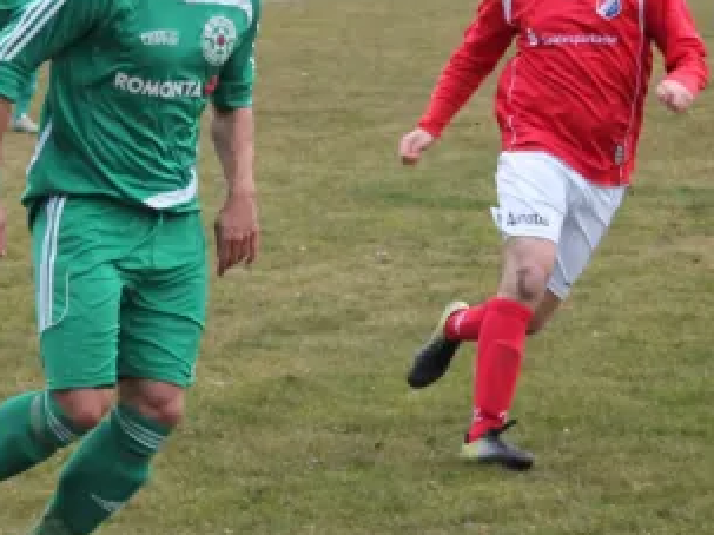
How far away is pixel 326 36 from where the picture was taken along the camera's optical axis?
2130cm

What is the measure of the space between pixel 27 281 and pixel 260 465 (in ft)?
10.4

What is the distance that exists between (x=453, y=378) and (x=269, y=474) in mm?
1426

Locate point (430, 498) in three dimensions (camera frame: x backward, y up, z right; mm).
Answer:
(-6127, -705, 222)

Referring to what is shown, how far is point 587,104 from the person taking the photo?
6481 millimetres

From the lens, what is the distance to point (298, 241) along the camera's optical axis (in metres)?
10.4

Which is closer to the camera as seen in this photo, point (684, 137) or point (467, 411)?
point (467, 411)

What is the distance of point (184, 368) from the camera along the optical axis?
5.09m

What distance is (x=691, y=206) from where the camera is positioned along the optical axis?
443 inches

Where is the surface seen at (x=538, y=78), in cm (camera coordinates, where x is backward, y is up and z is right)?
(-655, 62, 59)

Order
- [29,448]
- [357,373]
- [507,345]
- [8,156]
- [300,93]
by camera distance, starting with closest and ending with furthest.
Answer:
[29,448]
[507,345]
[357,373]
[8,156]
[300,93]

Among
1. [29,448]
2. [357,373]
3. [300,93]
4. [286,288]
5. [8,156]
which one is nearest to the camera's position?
[29,448]

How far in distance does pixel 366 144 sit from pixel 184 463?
7.23 metres

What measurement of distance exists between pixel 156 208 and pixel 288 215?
608cm

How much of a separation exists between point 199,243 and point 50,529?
2.73 ft

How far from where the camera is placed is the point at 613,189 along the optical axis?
261 inches

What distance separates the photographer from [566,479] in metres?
6.32

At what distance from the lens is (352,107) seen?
613 inches

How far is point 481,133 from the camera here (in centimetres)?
1414

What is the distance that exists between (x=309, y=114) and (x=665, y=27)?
882cm

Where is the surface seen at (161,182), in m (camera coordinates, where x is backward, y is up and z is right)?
(-5.01, 0.21, -0.49)

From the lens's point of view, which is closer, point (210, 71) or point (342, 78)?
point (210, 71)

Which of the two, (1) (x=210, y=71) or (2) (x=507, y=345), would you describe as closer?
(1) (x=210, y=71)
